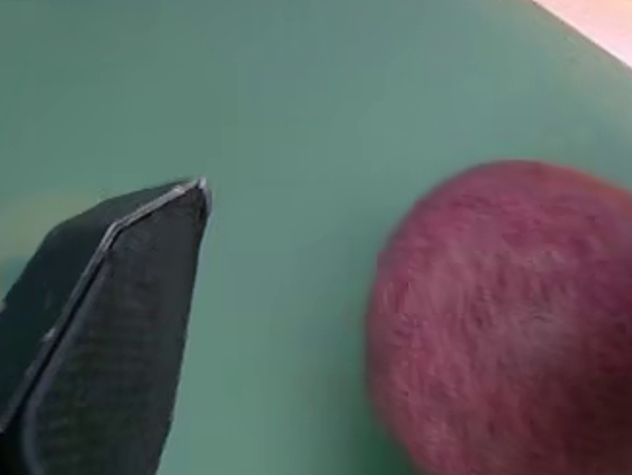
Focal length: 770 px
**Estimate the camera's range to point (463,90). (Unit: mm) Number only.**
205

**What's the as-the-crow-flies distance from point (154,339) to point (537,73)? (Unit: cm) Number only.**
15.7

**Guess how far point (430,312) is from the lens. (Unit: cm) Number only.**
11.7

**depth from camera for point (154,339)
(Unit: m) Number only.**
0.084

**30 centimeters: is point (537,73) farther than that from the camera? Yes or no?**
No.

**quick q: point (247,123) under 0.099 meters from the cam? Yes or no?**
No.

